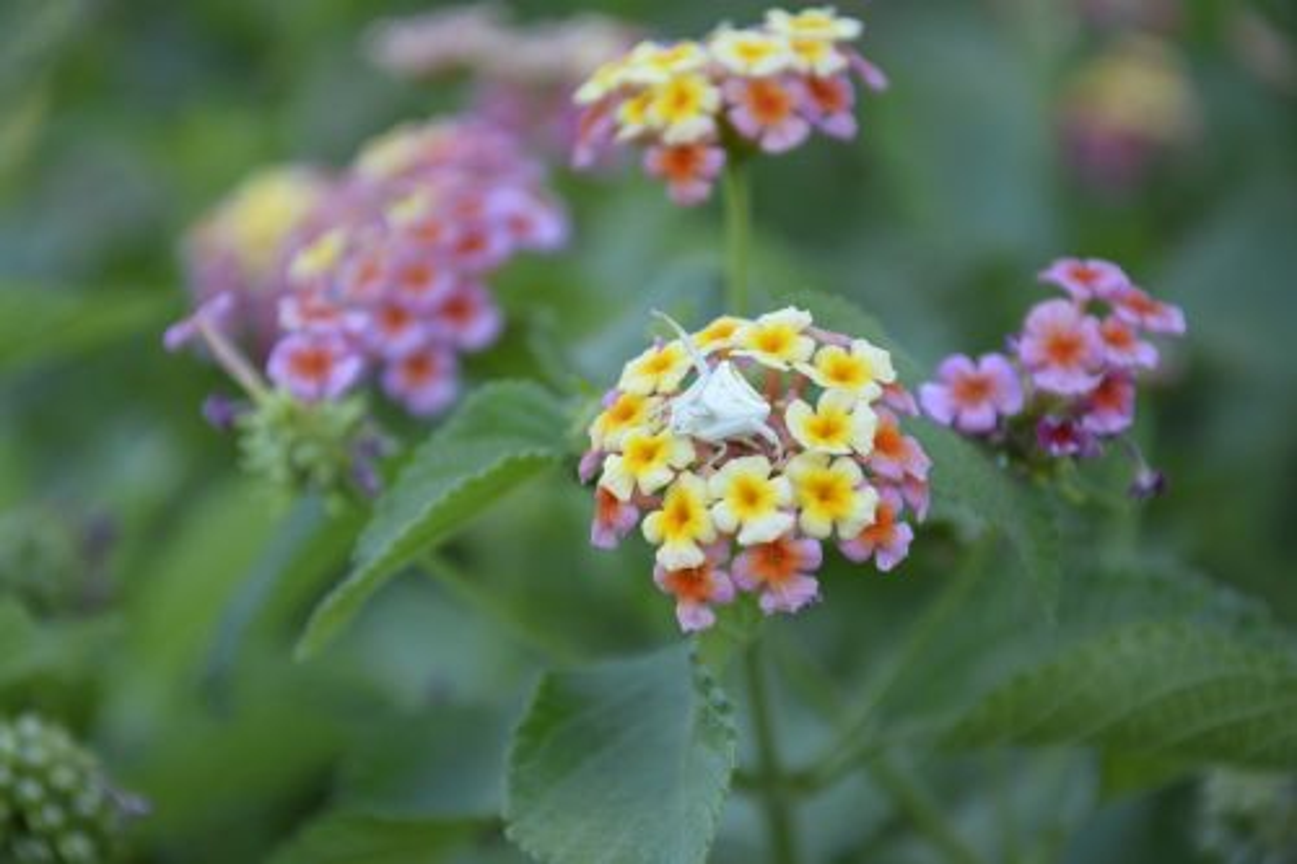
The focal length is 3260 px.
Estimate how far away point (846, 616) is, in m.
0.412
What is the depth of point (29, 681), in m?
0.317
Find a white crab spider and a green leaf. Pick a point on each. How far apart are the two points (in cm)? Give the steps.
White crab spider: pixel (717, 400), depth ≈ 25.6 cm
Green leaf: pixel (961, 465), depth ≈ 26.8 cm
Difference across the image ≈ 2.1 cm
Depth difference = 26.8 − 25.6 = 1.2 cm
Distance = √(difference across the image² + depth difference²) = √(2.1² + 1.2²) = 2.4 cm
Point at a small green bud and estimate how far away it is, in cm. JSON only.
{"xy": [309, 444], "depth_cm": 29.6}
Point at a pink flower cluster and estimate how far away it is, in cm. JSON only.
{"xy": [403, 263], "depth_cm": 31.3}
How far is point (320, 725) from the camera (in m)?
0.336
